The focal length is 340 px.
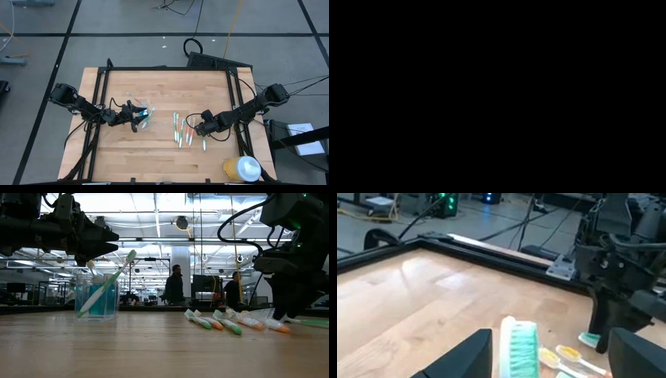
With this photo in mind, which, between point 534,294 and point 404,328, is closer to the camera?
point 404,328

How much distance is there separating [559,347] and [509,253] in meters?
0.409

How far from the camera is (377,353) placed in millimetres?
362

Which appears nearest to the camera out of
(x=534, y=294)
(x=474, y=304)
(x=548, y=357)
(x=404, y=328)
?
(x=548, y=357)

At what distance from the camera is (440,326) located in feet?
1.436

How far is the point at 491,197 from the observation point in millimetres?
5879

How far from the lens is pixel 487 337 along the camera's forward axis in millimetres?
98

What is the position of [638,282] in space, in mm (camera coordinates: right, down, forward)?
(166, -4, 397)

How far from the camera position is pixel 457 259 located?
702 mm

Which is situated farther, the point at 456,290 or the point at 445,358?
the point at 456,290

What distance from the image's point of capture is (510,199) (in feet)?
19.399

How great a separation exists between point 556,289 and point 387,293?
0.308 m

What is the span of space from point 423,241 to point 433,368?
0.675m

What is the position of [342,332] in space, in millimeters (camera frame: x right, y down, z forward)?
(-179, 54, 386)

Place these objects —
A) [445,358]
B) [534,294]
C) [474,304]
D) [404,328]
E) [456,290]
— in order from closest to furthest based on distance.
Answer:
[445,358] < [404,328] < [474,304] < [456,290] < [534,294]

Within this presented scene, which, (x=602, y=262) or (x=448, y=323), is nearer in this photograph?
(x=602, y=262)

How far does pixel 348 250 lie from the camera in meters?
3.170

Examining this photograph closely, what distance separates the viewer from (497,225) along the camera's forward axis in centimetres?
509.4

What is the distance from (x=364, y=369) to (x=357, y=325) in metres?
0.086

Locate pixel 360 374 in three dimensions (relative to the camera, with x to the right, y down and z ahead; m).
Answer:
(-0.134, 0.085, 0.326)

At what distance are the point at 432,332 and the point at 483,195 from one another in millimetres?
5747

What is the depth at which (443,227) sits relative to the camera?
4.479 meters
